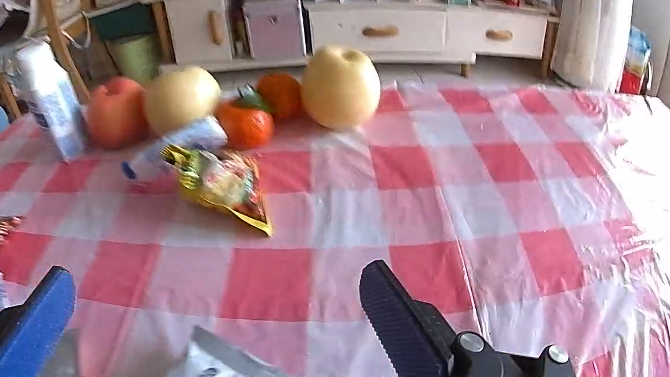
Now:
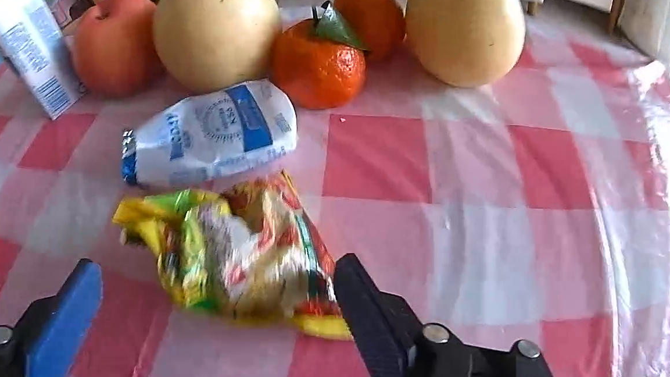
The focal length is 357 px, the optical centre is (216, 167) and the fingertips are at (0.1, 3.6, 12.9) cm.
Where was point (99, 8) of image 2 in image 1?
[105, 87]
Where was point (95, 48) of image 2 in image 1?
[104, 114]
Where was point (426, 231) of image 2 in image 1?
[307, 205]
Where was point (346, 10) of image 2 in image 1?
[261, 89]
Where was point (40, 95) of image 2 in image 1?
[61, 144]
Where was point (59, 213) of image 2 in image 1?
[79, 216]
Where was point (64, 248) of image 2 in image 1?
[86, 234]
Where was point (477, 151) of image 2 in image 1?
[344, 163]
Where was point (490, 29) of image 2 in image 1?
[351, 92]
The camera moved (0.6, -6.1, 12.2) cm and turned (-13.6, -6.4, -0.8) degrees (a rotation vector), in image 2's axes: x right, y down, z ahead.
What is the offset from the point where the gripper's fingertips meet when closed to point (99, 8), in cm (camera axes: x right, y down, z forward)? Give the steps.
In image 1: (105, 87)
Lens distortion: too large to triangulate
Estimated depth ≈ 23.1 cm
Right of the camera ≈ -8.6 cm
Down from the camera ≈ -11.5 cm
Offset = (right, down, depth) - fingertips = (-8.6, -11.5, 23.1) - (0.1, 3.6, 12.9) = (-8.7, -15.1, 10.2) cm
Between the fingers? no
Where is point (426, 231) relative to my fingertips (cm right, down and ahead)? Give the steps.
In image 1: (307, 205)
Lens distortion: noticeable, but triangulation still works here
Without the rotation = (307, 205) rotated by (13.6, 6.4, 0.8) degrees = (351, 121)
Parallax in y = 121 - 231 = -110 px
Pixels from centre = 121 - 167 = -46 px
Depth = (focal length × move down - pixels from centre × move ahead) / parallax = (357 × (-6.1) - (-46) × 12.2) / (-110) = (-2177.7 - (-561.2)) / (-110) = -1616.5 / (-110) = 14.7 cm
Right of the camera ≈ 10.0 cm
Down from the camera ≈ 3.1 cm
Offset = (right, down, depth) - fingertips = (10.0, 3.1, 14.7) - (0.1, 3.6, 12.9) = (9.9, -0.5, 1.8) cm
Between the fingers? no
